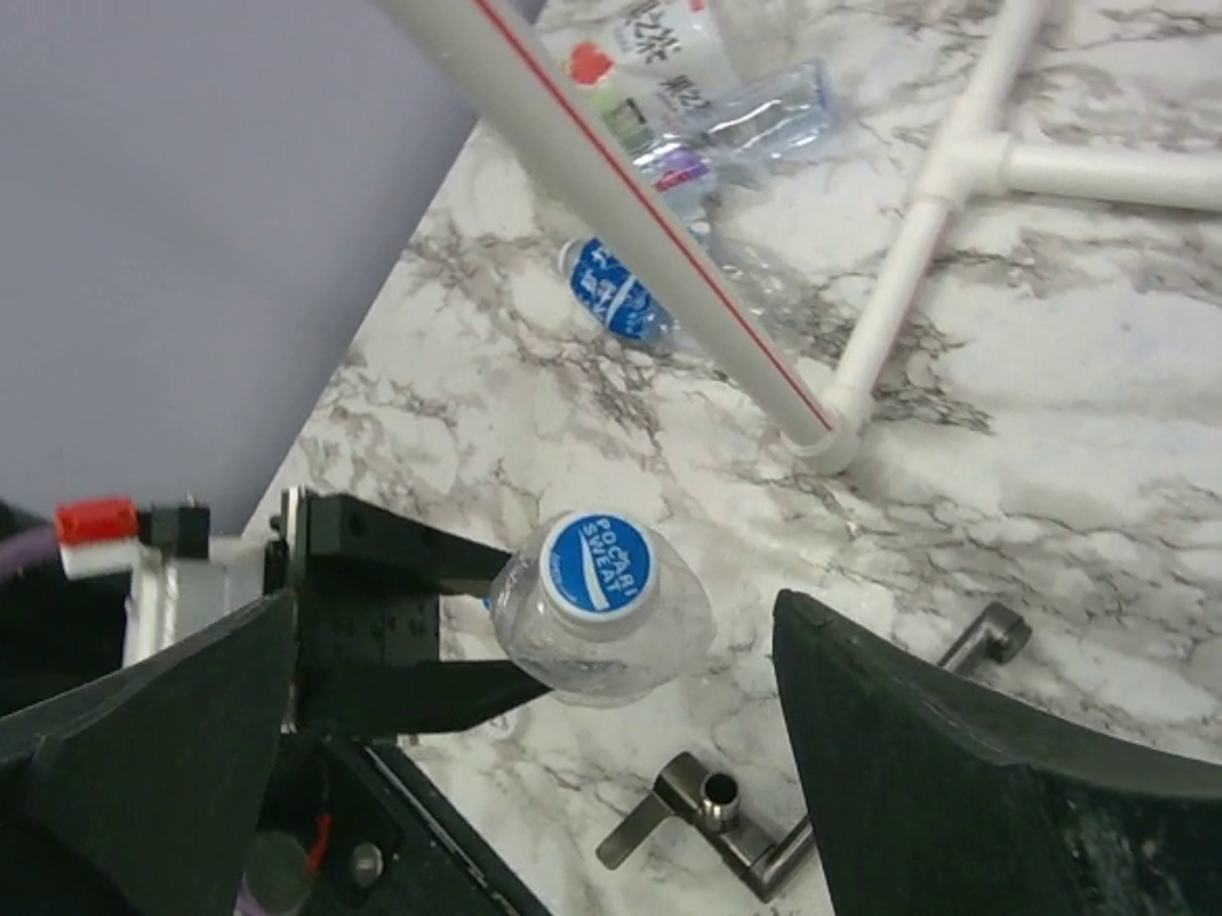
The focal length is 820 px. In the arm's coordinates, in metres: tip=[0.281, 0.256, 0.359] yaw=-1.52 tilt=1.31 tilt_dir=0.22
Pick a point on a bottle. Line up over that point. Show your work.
Bottle: at (600, 613)
Going straight down, the gripper lands at: (915, 757)
Gap right in the picture ~ -0.010 m
Gap up in the picture ~ 0.012 m
Picture right, in the arm's axes = (cos(yaw), sin(yaw)) = (cos(-1.52), sin(-1.52)) = (0.051, -0.999)
Picture up, in the arm's axes = (-sin(yaw), cos(yaw)) = (0.999, 0.051)
Move = gap right * picture right + gap up * picture up = -0.010 * (0.051, -0.999) + 0.012 * (0.999, 0.051) = (0.011, 0.011) m
New position = tip + move = (0.281, 0.256) + (0.011, 0.011) = (0.292, 0.267) m
Distance to move = sqrt(0.011**2 + 0.011**2) = 0.016 m
Lined up to begin with (within 0.02 m)? 0.016 < 0.02, so yes
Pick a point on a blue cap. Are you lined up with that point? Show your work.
Blue cap: at (600, 561)
Going straight down, the gripper lands at: (915, 757)
Gap right in the picture ~ -0.010 m
Gap up in the picture ~ 0.024 m
Picture right, in the arm's axes = (cos(yaw), sin(yaw)) = (cos(-1.52), sin(-1.52)) = (0.051, -0.999)
Picture up, in the arm's axes = (-sin(yaw), cos(yaw)) = (0.999, 0.051)
Move = gap right * picture right + gap up * picture up = -0.010 * (0.051, -0.999) + 0.024 * (0.999, 0.051) = (0.023, 0.011) m
New position = tip + move = (0.281, 0.256) + (0.023, 0.011) = (0.304, 0.267) m
Distance to move = sqrt(0.023**2 + 0.011**2) = 0.025 m
Lined up (within 0.02 m)? 0.025 >= 0.02, so no
